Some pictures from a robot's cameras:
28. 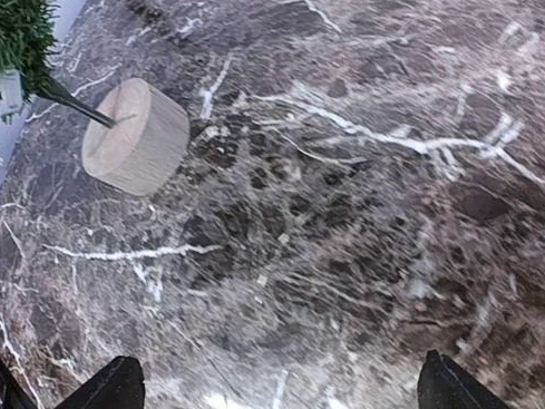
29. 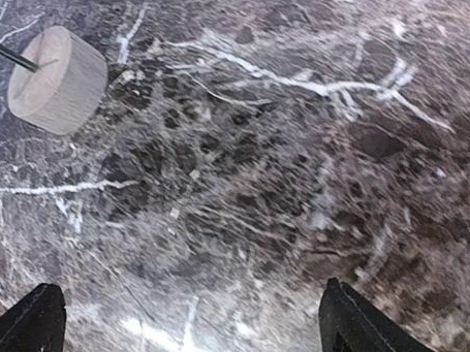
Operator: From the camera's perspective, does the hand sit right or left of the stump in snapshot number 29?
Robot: right
